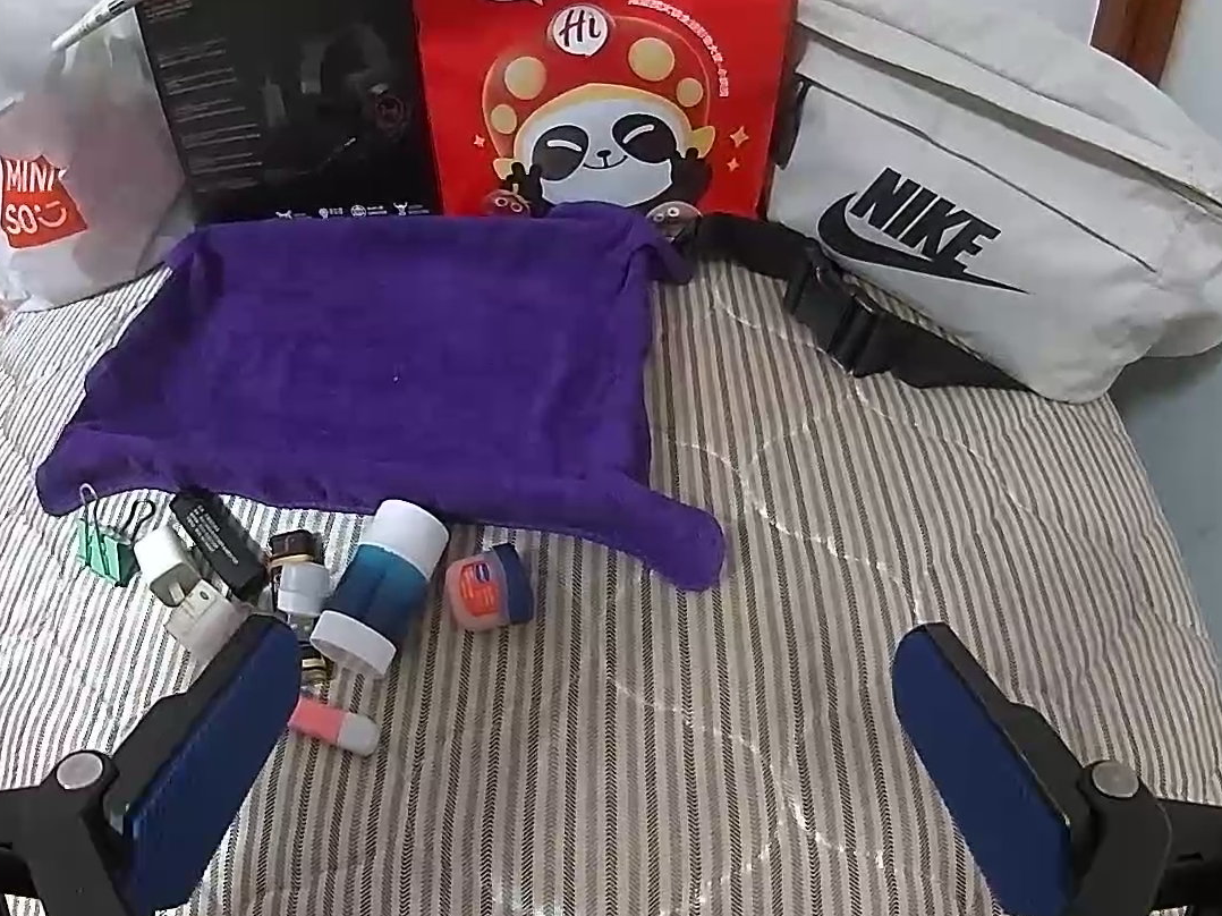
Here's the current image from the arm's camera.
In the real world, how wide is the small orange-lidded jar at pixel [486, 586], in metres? 0.037 metres
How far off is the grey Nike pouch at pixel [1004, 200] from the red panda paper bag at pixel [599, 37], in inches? I get 10.2 inches.
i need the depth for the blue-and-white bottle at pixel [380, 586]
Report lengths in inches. That's 11.0 inches.
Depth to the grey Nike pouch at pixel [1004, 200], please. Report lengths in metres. I'd say 0.334 metres.
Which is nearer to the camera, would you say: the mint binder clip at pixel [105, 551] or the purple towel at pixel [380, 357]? The mint binder clip.
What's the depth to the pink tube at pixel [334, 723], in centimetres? Maybe 25.6 centimetres.
